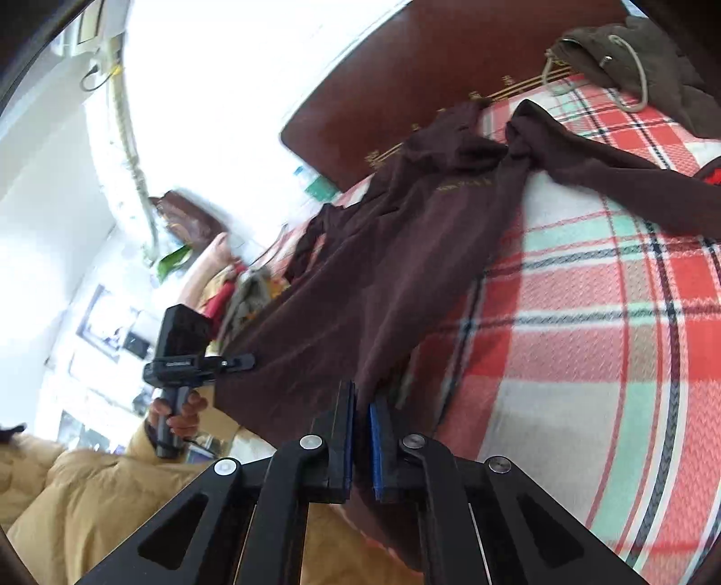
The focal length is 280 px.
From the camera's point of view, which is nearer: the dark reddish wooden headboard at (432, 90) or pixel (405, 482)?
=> Pixel (405, 482)
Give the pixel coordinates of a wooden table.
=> Not in view
